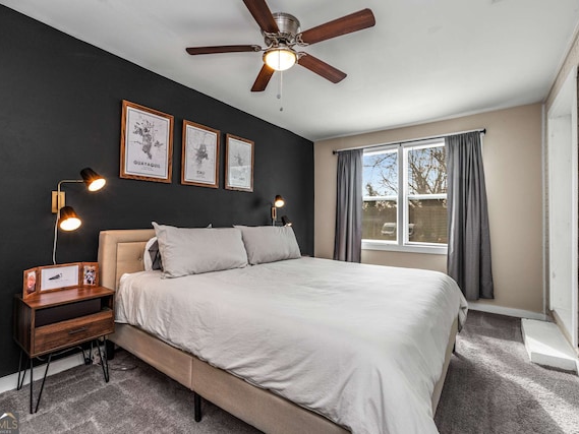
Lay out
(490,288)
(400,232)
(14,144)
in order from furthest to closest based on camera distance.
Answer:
(400,232)
(490,288)
(14,144)

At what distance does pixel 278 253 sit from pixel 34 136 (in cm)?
230

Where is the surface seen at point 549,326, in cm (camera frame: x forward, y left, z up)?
(300, -261, -110)

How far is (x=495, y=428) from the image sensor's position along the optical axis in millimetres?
1648

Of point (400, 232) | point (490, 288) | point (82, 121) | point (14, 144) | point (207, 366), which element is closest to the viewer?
point (207, 366)

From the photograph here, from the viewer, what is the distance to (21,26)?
1958mm

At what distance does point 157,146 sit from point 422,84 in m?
2.78

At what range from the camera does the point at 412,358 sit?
116 centimetres

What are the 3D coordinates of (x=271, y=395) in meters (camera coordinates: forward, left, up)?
(1.33, 0.09, -0.82)

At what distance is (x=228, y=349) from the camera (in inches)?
58.1

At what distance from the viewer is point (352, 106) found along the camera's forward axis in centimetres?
361

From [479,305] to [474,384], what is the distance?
2.07 metres

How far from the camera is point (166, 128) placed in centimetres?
285

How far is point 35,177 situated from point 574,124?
13.5ft

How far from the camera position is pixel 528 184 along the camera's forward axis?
355cm

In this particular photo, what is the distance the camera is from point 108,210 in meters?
2.44

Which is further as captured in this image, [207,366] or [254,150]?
[254,150]

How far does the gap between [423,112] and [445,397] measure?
10.7 ft

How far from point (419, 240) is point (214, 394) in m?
3.66

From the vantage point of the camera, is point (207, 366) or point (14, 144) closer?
point (207, 366)

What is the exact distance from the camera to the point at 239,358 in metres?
1.42

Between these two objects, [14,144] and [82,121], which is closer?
[14,144]

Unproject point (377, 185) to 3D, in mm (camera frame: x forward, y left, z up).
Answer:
(4676, -1390, 506)
